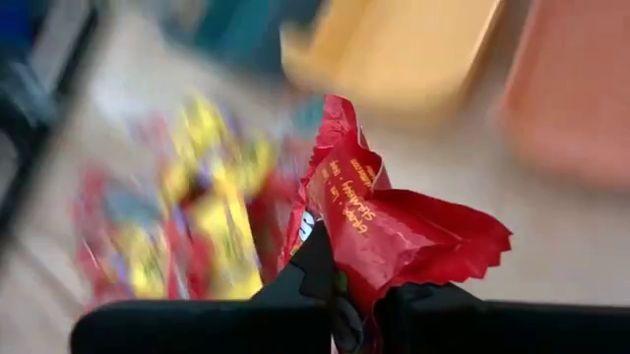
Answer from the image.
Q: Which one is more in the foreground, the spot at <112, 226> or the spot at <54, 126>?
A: the spot at <112, 226>
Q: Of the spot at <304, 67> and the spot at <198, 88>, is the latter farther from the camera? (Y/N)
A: Y
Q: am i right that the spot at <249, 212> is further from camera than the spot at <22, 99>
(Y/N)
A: N
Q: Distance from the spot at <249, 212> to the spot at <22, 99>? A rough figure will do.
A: 52 centimetres
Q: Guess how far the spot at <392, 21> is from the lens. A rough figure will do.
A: 30 centimetres
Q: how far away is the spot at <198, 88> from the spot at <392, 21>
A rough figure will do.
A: 25 centimetres
